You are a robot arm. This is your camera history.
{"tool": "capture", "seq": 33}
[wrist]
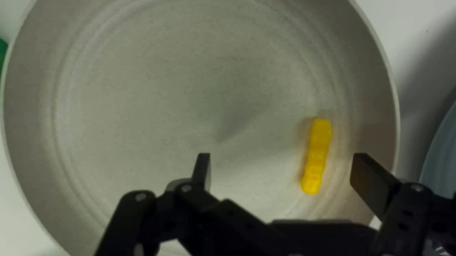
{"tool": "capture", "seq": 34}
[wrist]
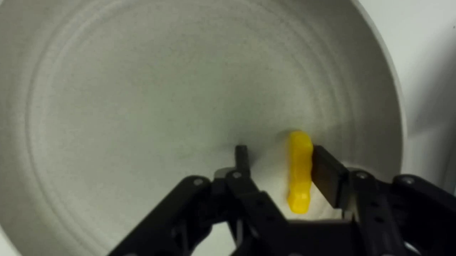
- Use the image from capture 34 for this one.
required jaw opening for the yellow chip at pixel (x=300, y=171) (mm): 14
